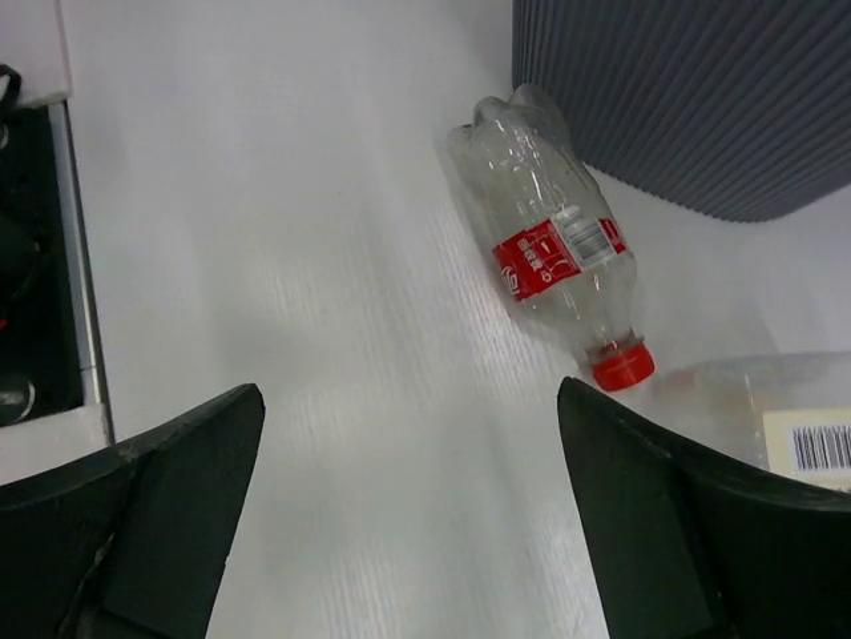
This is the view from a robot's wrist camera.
Tell me how far into the scene the barcode label at (785, 426) sits, measured from the camera. Answer in meters. Digits only. Write "null" for anything that's not in the picture. 0.201
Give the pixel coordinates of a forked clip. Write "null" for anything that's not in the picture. null
